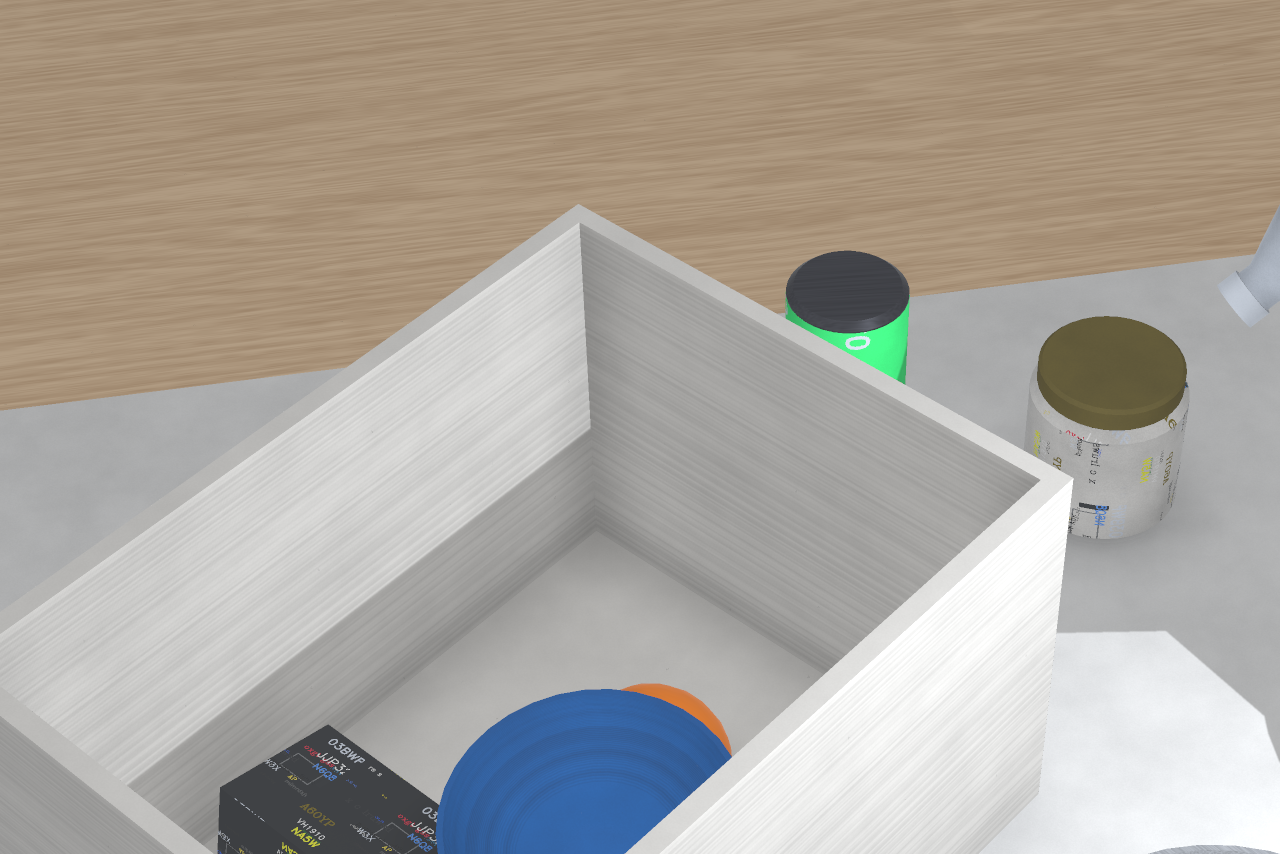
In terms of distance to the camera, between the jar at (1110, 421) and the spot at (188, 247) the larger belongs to the spot at (188, 247).
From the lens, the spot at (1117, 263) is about 9.9 ft away.
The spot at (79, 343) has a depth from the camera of 9.7 ft.
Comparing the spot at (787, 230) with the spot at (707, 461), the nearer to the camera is the spot at (707, 461).
